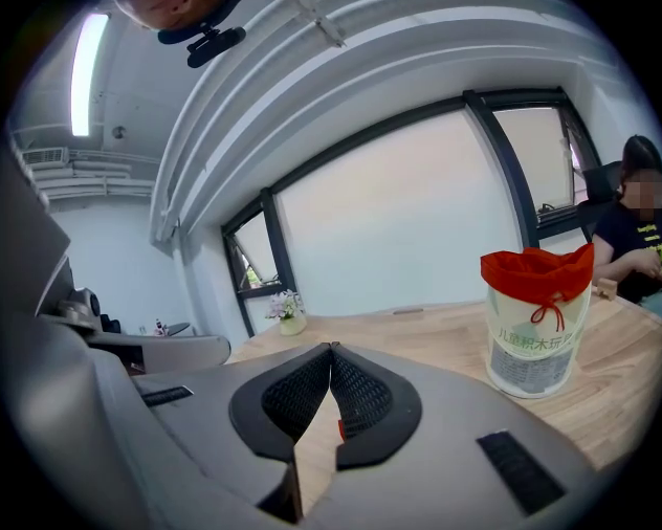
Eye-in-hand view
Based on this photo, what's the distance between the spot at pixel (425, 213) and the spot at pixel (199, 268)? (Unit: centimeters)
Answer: The distance from the spot at pixel (425, 213) to the spot at pixel (199, 268) is 233.3 centimeters.
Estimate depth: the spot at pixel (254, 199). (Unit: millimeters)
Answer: The estimated depth of the spot at pixel (254, 199) from the camera is 1350 millimeters.
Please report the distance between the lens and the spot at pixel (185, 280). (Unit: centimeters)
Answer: From the lens, the spot at pixel (185, 280) is about 168.8 centimeters away.
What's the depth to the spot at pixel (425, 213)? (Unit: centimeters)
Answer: The distance between the lens and the spot at pixel (425, 213) is 78.9 centimeters.
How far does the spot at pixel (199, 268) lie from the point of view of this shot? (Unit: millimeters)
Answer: The estimated depth of the spot at pixel (199, 268) from the camera is 1619 millimeters.
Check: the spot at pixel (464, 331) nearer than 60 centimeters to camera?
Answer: yes
